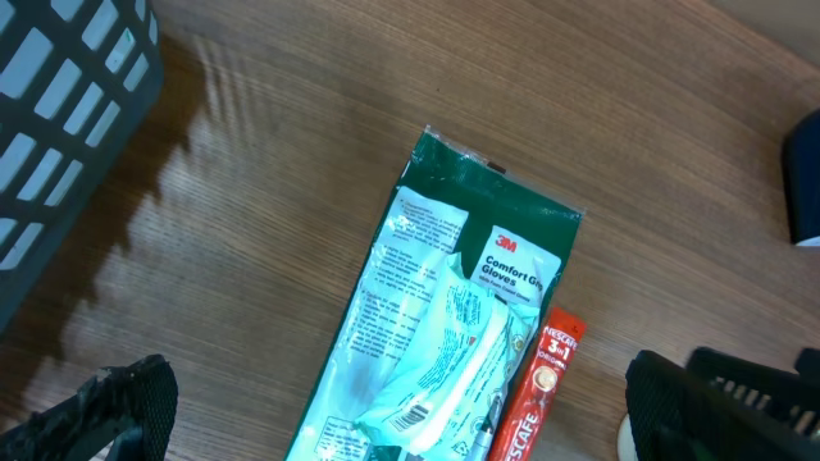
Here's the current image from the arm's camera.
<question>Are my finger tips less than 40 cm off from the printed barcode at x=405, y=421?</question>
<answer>Yep</answer>
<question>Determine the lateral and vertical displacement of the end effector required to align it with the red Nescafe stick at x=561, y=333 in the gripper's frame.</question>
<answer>11.0 cm to the right, 12.8 cm down</answer>
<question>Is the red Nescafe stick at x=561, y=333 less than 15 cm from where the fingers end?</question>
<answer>Nope</answer>
